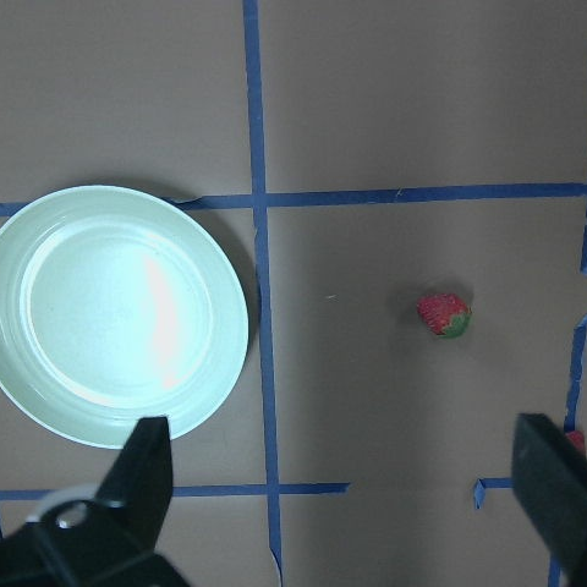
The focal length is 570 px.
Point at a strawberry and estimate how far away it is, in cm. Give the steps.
Location: (445, 314)
Endpoints: (420, 315), (470, 315)
Span in pixels = 470 - 420 = 50 px
True span ≈ 3.5 cm
Depth = focal length * true span / span in pixels = 570 * 3.5 / 50 = 39.9 cm
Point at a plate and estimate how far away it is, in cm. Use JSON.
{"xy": [111, 321], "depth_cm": 42.7}
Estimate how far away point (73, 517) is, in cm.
9.8
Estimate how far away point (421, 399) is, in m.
0.445
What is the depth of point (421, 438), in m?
0.453
